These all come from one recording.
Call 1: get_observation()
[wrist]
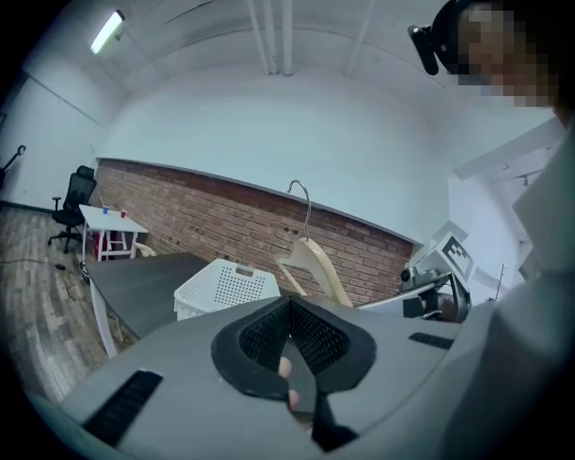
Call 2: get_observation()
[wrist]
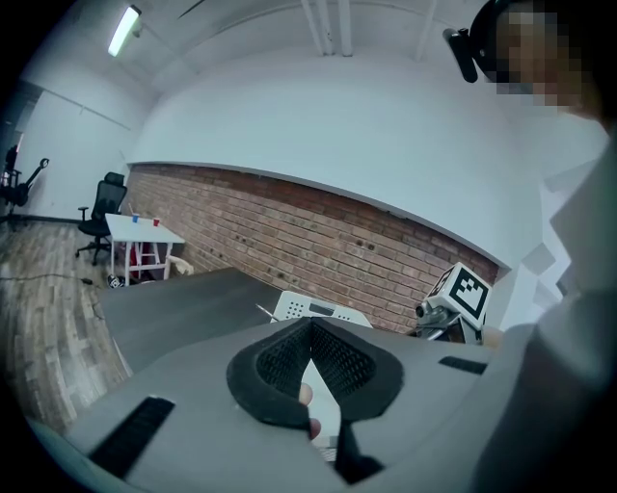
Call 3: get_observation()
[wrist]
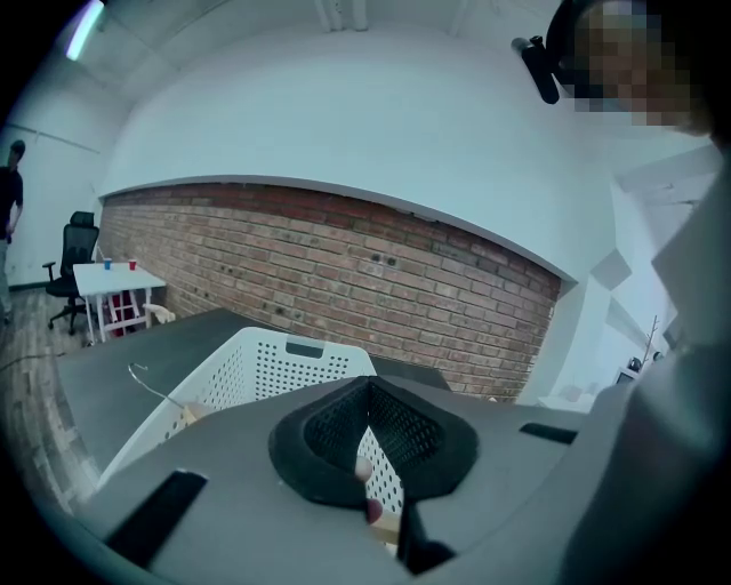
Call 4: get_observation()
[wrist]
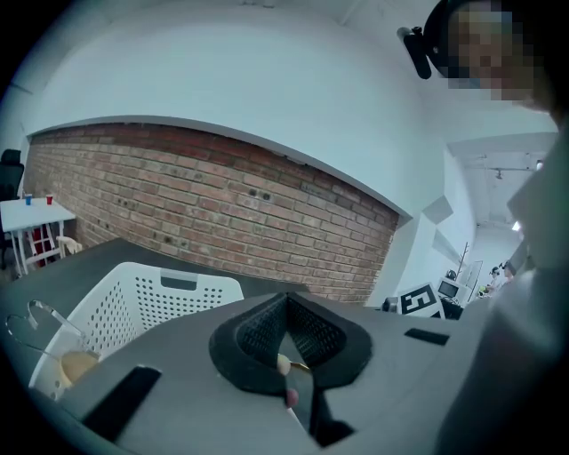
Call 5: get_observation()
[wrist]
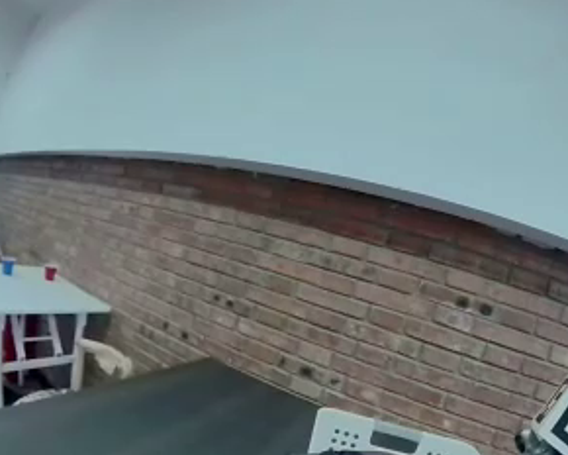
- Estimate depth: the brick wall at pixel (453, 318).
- The camera is 28.2 inches from the brick wall at pixel (453, 318).
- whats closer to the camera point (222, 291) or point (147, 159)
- It's point (222, 291).
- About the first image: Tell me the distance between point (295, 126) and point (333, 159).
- Looks like 16.4 inches.
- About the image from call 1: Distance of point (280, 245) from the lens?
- I'd estimate 40.0 inches.
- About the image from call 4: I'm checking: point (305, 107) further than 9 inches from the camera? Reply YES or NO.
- YES
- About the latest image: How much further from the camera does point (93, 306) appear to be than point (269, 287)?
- It's 9.7 inches deeper.
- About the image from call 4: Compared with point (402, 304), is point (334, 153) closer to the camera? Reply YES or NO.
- NO
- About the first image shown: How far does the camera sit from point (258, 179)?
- About 36.0 inches.
